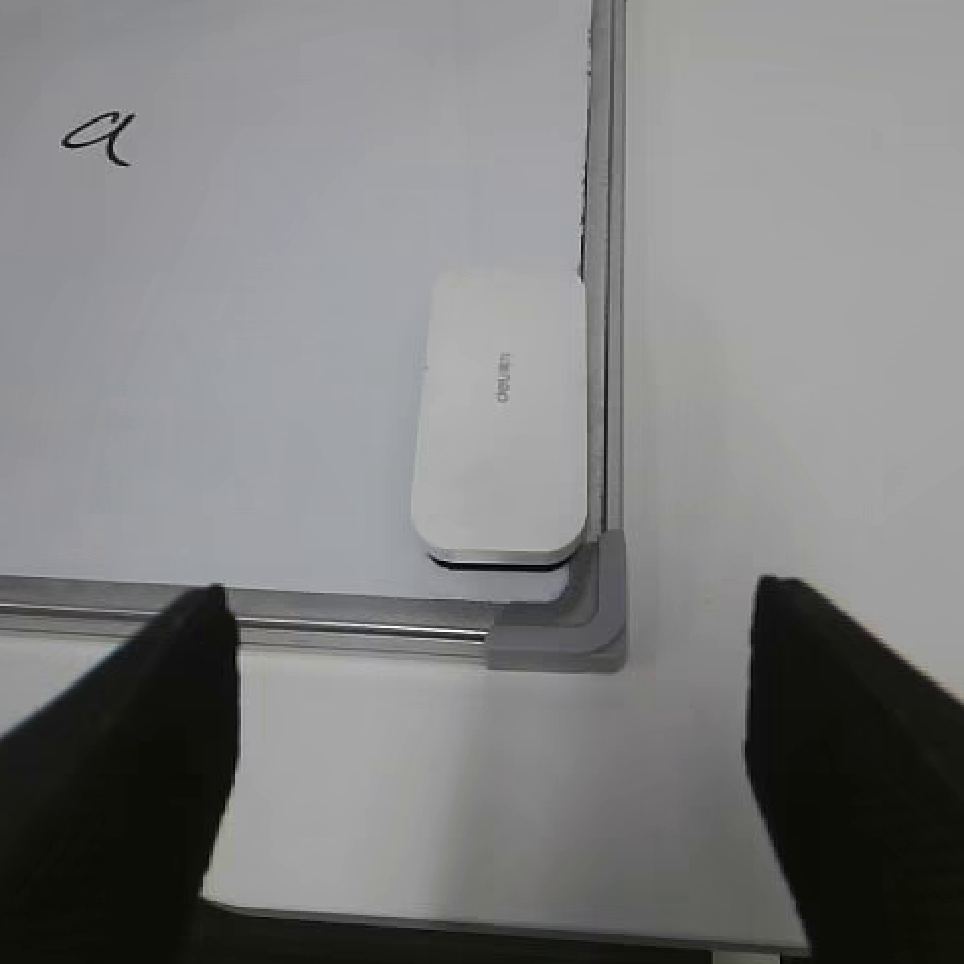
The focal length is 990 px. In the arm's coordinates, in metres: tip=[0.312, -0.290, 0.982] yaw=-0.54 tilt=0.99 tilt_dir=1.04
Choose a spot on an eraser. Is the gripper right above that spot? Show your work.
Eraser: at (499, 412)
Spot straight below the gripper: (489, 906)
Offset right in the picture ≈ 0.006 m
Offset up in the picture ≈ 0.160 m
Picture right, in the arm's axes = (cos(yaw), sin(yaw)) = (cos(-0.54), sin(-0.54)) = (0.858, -0.514)
Picture up, in the arm's axes = (-sin(yaw), cos(yaw)) = (0.514, 0.858)
Move = offset right × picture right + offset up × picture up = 0.006 × (0.858, -0.514) + 0.160 × (0.514, 0.858) = (0.087, 0.134) m
Target = tip + move = (0.312, -0.290) + (0.087, 0.134) = (0.399, -0.156) m
Length of the move = √(0.087² + 0.134²) = 0.160 m
Lined up (within 0.02 m)? 0.160 ≥ 0.02, so no
